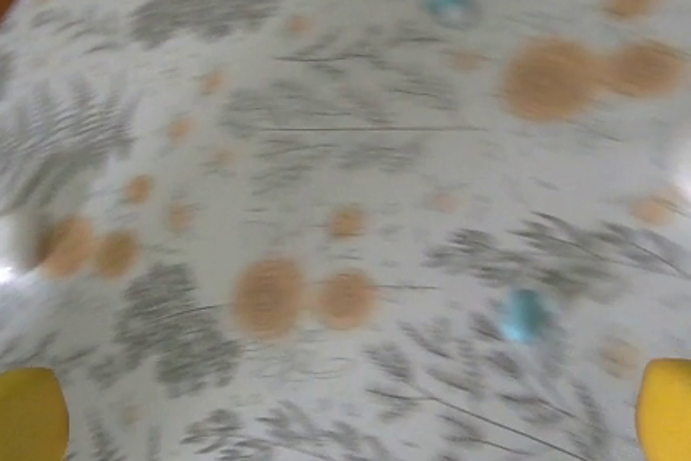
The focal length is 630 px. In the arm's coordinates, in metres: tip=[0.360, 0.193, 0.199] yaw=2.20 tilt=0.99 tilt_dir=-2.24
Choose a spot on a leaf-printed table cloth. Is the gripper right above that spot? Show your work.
Leaf-printed table cloth: pixel (295, 181)
Going straight down, the gripper lands at: (531, 456)
Offset right in the picture ≈ -0.101 m
Offset up in the picture ≈ 0.137 m
Picture right, in the arm's axes = (cos(yaw), sin(yaw)) = (cos(2.20), sin(2.20)) = (-0.589, 0.808)
Picture up, in the arm's axes = (-sin(yaw), cos(yaw)) = (-0.808, -0.589)
Move = offset right · picture right + offset up · picture up = -0.101 · (-0.589, 0.808) + 0.137 · (-0.808, -0.589) = (-0.051, -0.162) m
Target = tip + move = (0.360, 0.193) + (-0.051, -0.162) = (0.309, 0.031) m
Length of the move = √((-0.051)² + (-0.162)²) = 0.170 m
Lined up (within 0.02 m)? 0.170 ≥ 0.02, so no
